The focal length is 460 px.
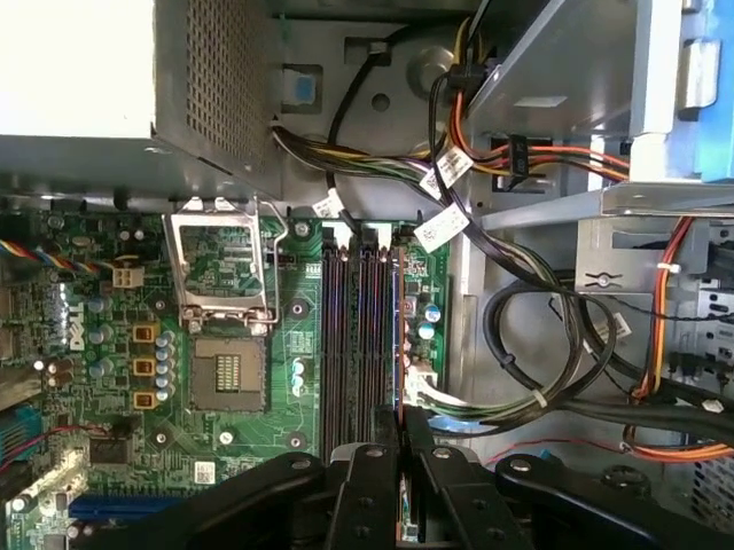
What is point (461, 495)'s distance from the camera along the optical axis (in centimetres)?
9.1

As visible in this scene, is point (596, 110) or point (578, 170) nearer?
point (596, 110)

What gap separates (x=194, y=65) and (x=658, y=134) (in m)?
0.12

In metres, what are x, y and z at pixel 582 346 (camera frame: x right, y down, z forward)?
(0.096, 0.030, 0.202)

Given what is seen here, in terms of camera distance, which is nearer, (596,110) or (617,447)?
(596,110)

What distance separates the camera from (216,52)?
0.14m

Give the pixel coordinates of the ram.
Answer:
(398, 345)

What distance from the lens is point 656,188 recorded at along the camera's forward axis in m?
0.10

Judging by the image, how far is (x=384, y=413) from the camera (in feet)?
0.51

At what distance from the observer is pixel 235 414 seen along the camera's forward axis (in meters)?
0.25

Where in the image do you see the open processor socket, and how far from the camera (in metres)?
[231,371], 0.249 metres

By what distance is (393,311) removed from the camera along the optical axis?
240 mm

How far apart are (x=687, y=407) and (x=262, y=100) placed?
0.23 meters

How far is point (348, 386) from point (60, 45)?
7.57 inches

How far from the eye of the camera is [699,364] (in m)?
0.26

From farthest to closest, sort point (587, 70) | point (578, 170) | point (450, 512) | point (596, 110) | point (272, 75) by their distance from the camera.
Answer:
1. point (578, 170)
2. point (272, 75)
3. point (596, 110)
4. point (587, 70)
5. point (450, 512)

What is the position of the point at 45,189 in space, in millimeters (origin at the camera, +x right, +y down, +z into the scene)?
(-157, -44, 219)

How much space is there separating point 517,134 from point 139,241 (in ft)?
0.68

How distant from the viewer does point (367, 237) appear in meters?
0.23
